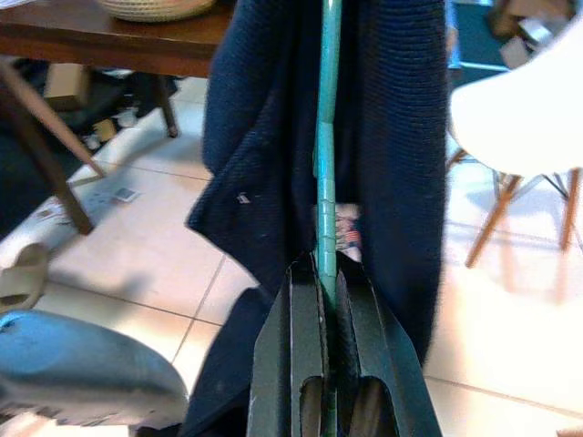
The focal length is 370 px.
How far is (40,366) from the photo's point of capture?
0.312 meters

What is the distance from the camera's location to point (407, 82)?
3.05 inches

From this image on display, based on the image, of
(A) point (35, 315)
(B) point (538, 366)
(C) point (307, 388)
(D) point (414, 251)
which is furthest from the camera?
(B) point (538, 366)

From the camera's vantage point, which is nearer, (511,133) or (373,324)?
(373,324)

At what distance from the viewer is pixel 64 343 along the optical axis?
0.338 m

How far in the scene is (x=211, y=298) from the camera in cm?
103.7

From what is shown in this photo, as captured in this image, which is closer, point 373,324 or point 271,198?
point 373,324

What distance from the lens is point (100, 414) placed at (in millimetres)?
379

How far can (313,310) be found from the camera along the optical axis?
3.00 inches

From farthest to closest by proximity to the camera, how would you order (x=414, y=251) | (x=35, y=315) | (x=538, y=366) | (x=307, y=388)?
(x=538, y=366)
(x=35, y=315)
(x=414, y=251)
(x=307, y=388)

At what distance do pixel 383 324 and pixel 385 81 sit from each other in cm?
5.1

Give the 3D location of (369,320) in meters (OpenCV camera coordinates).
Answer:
(0.015, 0.022, 0.073)

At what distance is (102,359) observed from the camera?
363mm

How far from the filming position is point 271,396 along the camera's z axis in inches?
2.49

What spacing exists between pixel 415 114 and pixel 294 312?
5.0 cm

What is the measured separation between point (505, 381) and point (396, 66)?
97.4cm

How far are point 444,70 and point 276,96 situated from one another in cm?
4.8

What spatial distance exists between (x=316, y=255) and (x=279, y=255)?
28 millimetres

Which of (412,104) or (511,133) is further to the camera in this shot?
(511,133)

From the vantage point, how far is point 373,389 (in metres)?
0.065

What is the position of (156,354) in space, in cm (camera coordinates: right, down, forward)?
(-16.5, 17.3, 44.5)

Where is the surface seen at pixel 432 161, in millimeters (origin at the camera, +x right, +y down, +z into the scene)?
(32, -12, 83)

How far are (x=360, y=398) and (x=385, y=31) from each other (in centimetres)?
7.1
